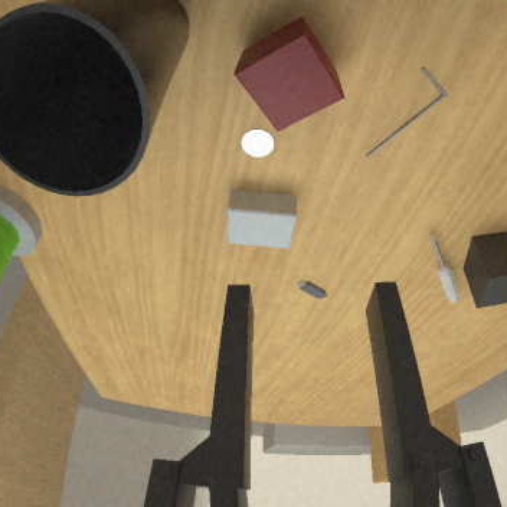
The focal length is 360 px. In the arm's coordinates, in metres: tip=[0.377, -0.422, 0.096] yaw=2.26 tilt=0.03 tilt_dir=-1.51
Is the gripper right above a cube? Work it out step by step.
Cube: pixel (288, 75)
Going straight down, the gripper lands at: (301, 99)
Offset right in the image ≈ -0.009 m
Offset up in the image ≈ 0.035 m
Image right, in the arm's axes = (cos(yaw), sin(yaw)) = (cos(2.26), sin(2.26)) = (-0.636, 0.772)
Image up, in the arm's axes = (-sin(yaw), cos(yaw)) = (-0.772, -0.636)
Move = offset right × image right + offset up × image up = -0.009 × (-0.636, 0.772) + 0.035 × (-0.772, -0.636) = (-0.021, -0.029) m
Goal = tip + move = (0.377, -0.422) + (-0.021, -0.029) = (0.356, -0.451) m
Distance to move = √((-0.021)² + (-0.029)²) = 0.036 m
Lined up (within 0.02 m)? 0.036 ≥ 0.02, so no
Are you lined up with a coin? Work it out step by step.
Coin: pixel (257, 143)
Going straight down, the gripper lands at: (301, 99)
Offset right in the image ≈ -0.032 m
Offset up in the image ≈ -0.034 m
Image right, in the arm's axes = (cos(yaw), sin(yaw)) = (cos(2.26), sin(2.26)) = (-0.636, 0.772)
Image up, in the arm's axes = (-sin(yaw), cos(yaw)) = (-0.772, -0.636)
Move = offset right × image right + offset up × image up = -0.032 × (-0.636, 0.772) + (-0.034) × (-0.772, -0.636) = (0.047, -0.003) m
Goal = tip + move = (0.377, -0.422) + (0.047, -0.003) = (0.424, -0.425) m
Distance to move = √(0.047² + (-0.003)²) = 0.047 m
Lined up (within 0.02 m)? 0.047 ≥ 0.02, so no
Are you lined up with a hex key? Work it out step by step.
Hex key: pixel (444, 95)
Going straight down, the gripper lands at: (301, 99)
Offset right in the image ≈ 0.098 m
Offset up in the image ≈ 0.012 m
Image right, in the arm's axes = (cos(yaw), sin(yaw)) = (cos(2.26), sin(2.26)) = (-0.636, 0.772)
Image up, in the arm's axes = (-sin(yaw), cos(yaw)) = (-0.772, -0.636)
Move = offset right × image right + offset up × image up = 0.098 × (-0.636, 0.772) + 0.012 × (-0.772, -0.636) = (-0.072, 0.068) m
Goal = tip + move = (0.377, -0.422) + (-0.072, 0.068) = (0.305, -0.354) m
Distance to move = √((-0.072)² + 0.068²) = 0.099 m
Lined up (within 0.02 m)? 0.099 ≥ 0.02, so no
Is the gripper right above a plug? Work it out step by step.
Plug: pixel (311, 290)
Going straight down, the gripper lands at: (301, 99)
Offset right in the image ≈ 0.016 m
Offset up in the image ≈ -0.212 m
Image right, in the arm's axes = (cos(yaw), sin(yaw)) = (cos(2.26), sin(2.26)) = (-0.636, 0.772)
Image up, in the arm's axes = (-sin(yaw), cos(yaw)) = (-0.772, -0.636)
Move = offset right × image right + offset up × image up = 0.016 × (-0.636, 0.772) + (-0.212) × (-0.772, -0.636) = (0.153, 0.147) m
Goal = tip + move = (0.377, -0.422) + (0.153, 0.147) = (0.530, -0.275) m
Distance to move = √(0.153² + 0.147²) = 0.212 m
Lined up (within 0.02 m)? 0.212 ≥ 0.02, so no
